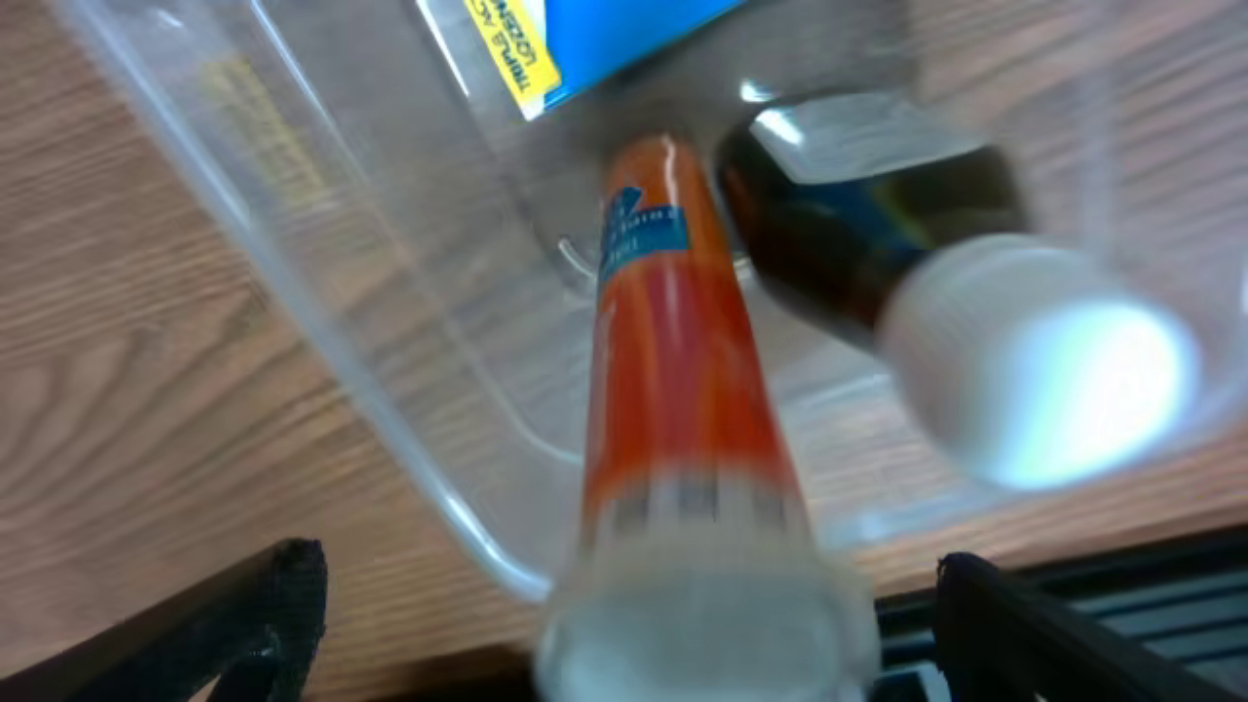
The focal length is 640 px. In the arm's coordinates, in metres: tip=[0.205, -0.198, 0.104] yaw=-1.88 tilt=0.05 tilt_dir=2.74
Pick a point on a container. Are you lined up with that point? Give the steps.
Container: at (400, 197)
Where the gripper would land: (626, 285)
Gap right in the picture ~ -0.065 m
Gap up in the picture ~ 0.026 m
Picture right, in the arm's axes = (cos(yaw), sin(yaw)) = (cos(-1.88), sin(-1.88)) = (-0.304, -0.953)
Picture up, in the arm's axes = (-sin(yaw), cos(yaw)) = (0.953, -0.304)
Move = gap right * picture right + gap up * picture up = -0.065 * (-0.304, -0.953) + 0.026 * (0.953, -0.304) = (0.045, 0.054) m
New position = tip + move = (0.205, -0.198) + (0.045, 0.054) = (0.250, -0.144) m
Distance to move = sqrt(0.045**2 + 0.054**2) = 0.070 m
Lined up (within 0.02 m)? 0.070 >= 0.02, so no
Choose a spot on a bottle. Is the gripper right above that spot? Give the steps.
Bottle: at (1042, 367)
Where the gripper would land: (626, 285)
Gap right in the picture ~ 0.047 m
Gap up in the picture ~ 0.041 m (as if seen from straight overhead; perspective puts the point's pixel below the landing spot)
Picture right, in the arm's axes = (cos(yaw), sin(yaw)) = (cos(-1.88), sin(-1.88)) = (-0.304, -0.953)
Picture up, in the arm's axes = (-sin(yaw), cos(yaw)) = (0.953, -0.304)
Move = gap right * picture right + gap up * picture up = 0.047 * (-0.304, -0.953) + 0.041 * (0.953, -0.304) = (0.025, -0.057) m
New position = tip + move = (0.205, -0.198) + (0.025, -0.057) = (0.230, -0.255) m
Distance to move = sqrt(0.025**2 + (-0.057)**2) = 0.062 m
Lined up (within 0.02 m)? 0.062 >= 0.02, so no
